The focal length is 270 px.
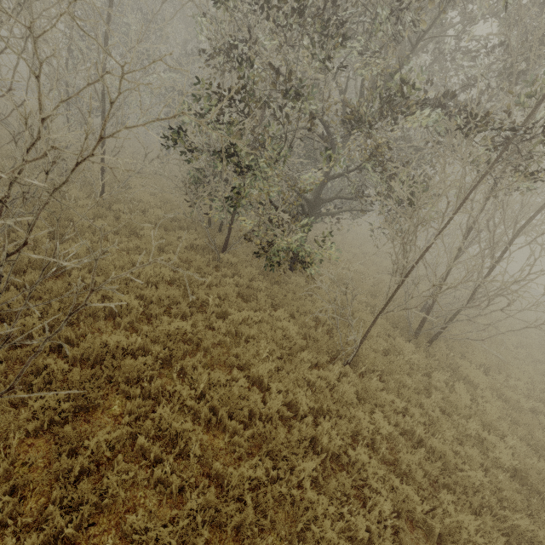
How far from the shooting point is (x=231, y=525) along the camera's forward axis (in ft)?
11.6

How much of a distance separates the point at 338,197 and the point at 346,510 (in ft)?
29.1

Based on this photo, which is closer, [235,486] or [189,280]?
[235,486]

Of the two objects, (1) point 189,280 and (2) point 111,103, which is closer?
(2) point 111,103

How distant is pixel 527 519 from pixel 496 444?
5.17 ft

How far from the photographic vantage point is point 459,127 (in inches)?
206

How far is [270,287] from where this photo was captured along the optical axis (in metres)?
9.07

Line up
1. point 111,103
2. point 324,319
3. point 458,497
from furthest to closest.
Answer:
point 324,319
point 458,497
point 111,103

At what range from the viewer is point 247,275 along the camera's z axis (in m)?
9.38

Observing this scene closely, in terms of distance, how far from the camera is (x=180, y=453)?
435 cm

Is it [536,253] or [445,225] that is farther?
[536,253]

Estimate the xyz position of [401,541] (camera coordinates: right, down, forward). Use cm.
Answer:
(195, 406, 412)

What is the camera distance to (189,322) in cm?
610

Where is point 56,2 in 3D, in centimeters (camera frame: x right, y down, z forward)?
(-396, -495, 500)

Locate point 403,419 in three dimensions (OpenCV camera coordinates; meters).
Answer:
(2.97, 3.33, 6.18)

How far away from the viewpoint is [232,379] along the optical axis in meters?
5.74

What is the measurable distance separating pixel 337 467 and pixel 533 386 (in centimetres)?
968

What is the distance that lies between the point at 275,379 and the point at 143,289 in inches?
160

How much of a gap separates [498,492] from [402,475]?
200cm

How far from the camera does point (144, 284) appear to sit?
704 centimetres

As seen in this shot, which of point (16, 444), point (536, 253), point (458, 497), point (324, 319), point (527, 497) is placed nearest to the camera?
point (16, 444)

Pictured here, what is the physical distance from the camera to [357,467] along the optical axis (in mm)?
4812

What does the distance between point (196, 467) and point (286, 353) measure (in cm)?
326
